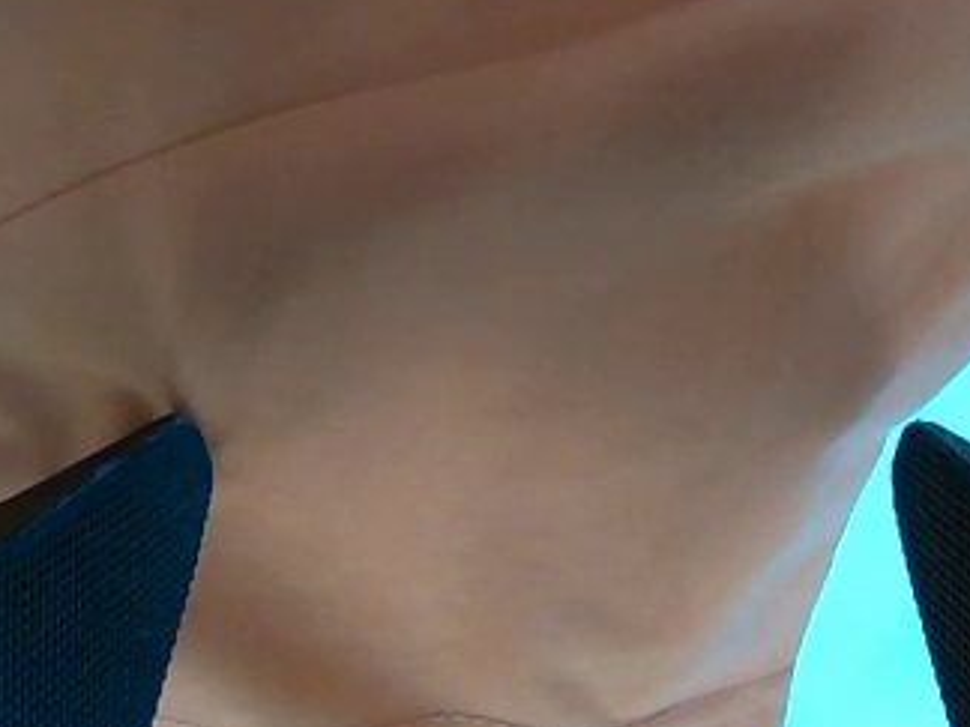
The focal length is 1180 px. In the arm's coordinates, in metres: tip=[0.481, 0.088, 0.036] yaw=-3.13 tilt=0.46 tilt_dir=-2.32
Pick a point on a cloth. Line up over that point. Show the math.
Cloth: at (531, 82)
Where the gripper would land: (532, 413)
Offset right in the picture ~ 0.001 m
Offset up in the picture ~ 0.045 m
Picture right, in the arm's axes = (cos(yaw), sin(yaw)) = (cos(-3.13), sin(-3.13)) = (-1.000, -0.012)
Picture up, in the arm's axes = (-sin(yaw), cos(yaw)) = (0.012, -1.000)
Move = offset right * picture right + offset up * picture up = 0.001 * (-1.000, -0.012) + 0.045 * (0.012, -1.000) = (0.000, -0.045) m
New position = tip + move = (0.481, 0.088) + (0.000, -0.045) = (0.481, 0.043) m
Length of the move = sqrt(0.000**2 + (-0.045)**2) = 0.045 m
Lined up already (within 0.02 m)? 0.045 >= 0.02, so no
